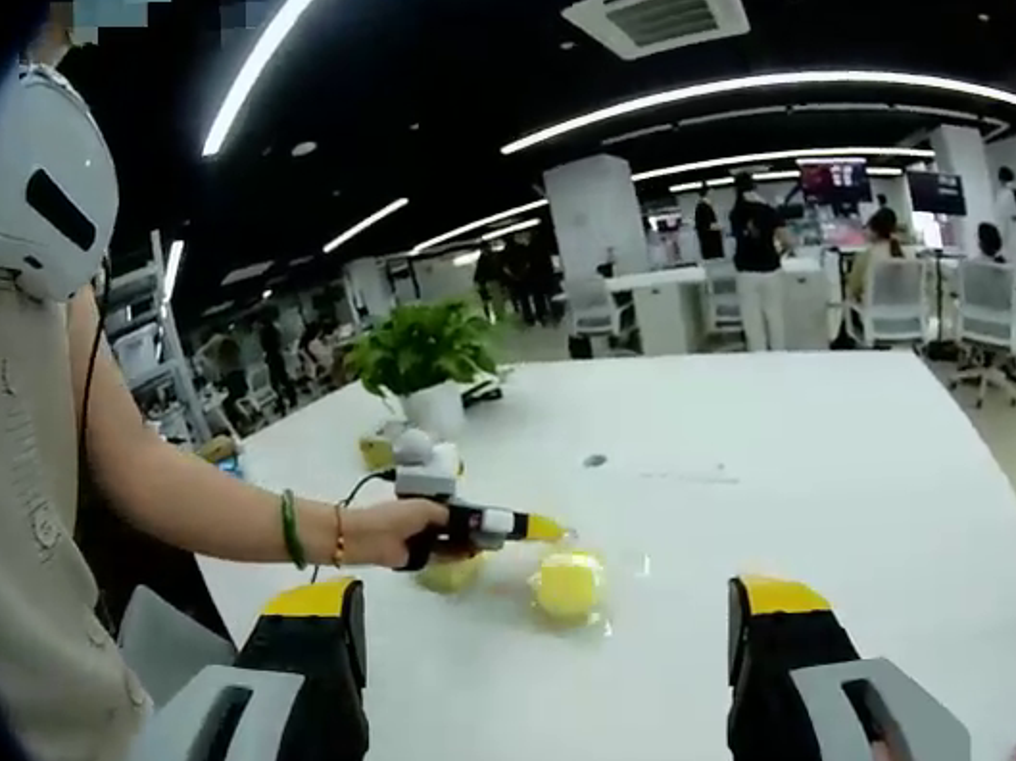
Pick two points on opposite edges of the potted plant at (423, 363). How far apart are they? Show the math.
True span ≈ 25.6 cm
Opposite edges: (399, 396), (466, 307)
Span in pixels = sqrt((466 - 399)^2 + (396 - 307)^2) = 111 px
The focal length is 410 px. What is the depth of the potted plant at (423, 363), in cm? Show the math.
Depth = focal length * true span / span in pixels = 410 * 25.6 / 111 = 94.6 cm
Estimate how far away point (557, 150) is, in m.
4.88
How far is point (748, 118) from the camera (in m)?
3.96
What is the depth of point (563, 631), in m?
0.36
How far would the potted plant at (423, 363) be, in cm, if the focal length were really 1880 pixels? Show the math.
Depth = focal length * true span / span in pixels = 1880 * 25.6 / 111 = 433.6 cm
